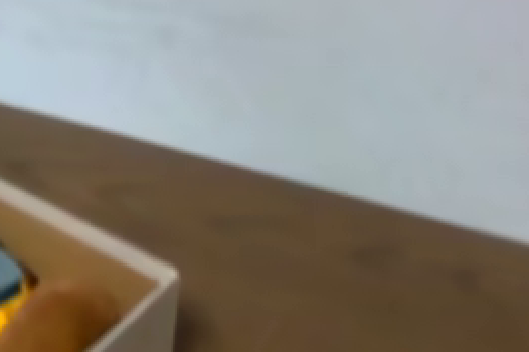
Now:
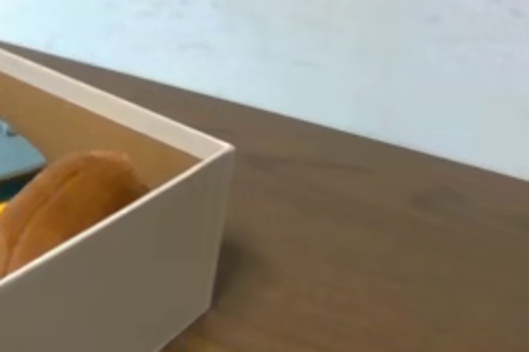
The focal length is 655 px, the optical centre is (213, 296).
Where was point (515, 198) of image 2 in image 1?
[444, 246]
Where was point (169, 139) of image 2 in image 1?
[129, 262]
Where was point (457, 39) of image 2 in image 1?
[390, 106]
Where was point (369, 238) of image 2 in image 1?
[309, 301]
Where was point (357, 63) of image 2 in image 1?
[302, 124]
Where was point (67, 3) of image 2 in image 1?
[34, 64]
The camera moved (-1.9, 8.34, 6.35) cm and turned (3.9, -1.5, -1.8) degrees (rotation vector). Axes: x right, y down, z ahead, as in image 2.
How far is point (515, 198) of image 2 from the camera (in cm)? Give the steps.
In image 1: (444, 246)
Lens distortion: small
Corrected for the turn = (444, 246) rotated by (-3.9, 1.5, 1.8) degrees = (464, 298)
Shift in y = 298 - 198 = 100 px
Pixels from centre = 298 - 296 = 2 px
Depth = (focal length × move down - pixels from centre × move ahead) / shift = (655 × 8.34 - 2 × 6.35) / 100 = (5462.7 - 12.7) / 100 = 5450 / 100 = 54.5 cm
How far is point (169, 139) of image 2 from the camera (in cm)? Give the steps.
In image 1: (129, 262)
Lens distortion: small
Corrected for the turn = (129, 262) rotated by (-3.9, 1.5, 1.8) degrees = (147, 304)
Shift in y = 304 - 139 = 165 px
Pixels from centre = 304 - 296 = 8 px
Depth = (focal length × move down - pixels from centre × move ahead) / shift = (655 × 8.34 - 8 × 6.35) / 165 = (5462.7 - 50.8) / 165 = 5411.9 / 165 = 32.8 cm
